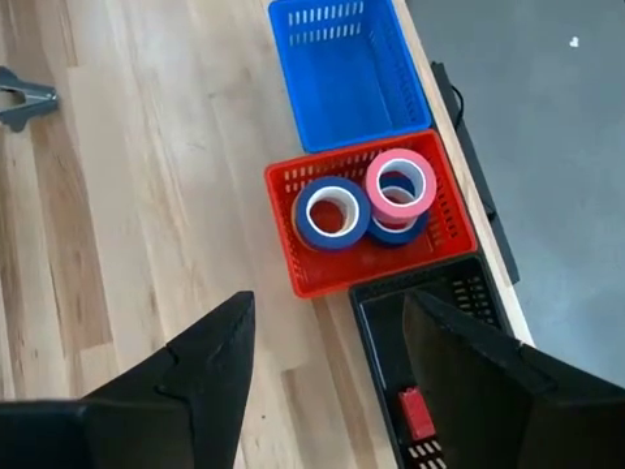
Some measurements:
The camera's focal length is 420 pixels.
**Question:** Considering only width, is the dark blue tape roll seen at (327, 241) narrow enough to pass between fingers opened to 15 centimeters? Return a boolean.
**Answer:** True

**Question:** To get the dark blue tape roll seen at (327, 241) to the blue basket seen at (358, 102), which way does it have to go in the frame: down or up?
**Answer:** up

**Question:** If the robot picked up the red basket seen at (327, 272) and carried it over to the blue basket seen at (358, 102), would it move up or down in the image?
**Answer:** up

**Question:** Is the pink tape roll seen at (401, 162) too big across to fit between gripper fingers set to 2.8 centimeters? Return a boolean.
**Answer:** True

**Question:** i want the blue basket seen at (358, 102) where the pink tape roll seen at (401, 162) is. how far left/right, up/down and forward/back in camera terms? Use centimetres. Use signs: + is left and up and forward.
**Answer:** (-2.7, -7.2, -6.4)

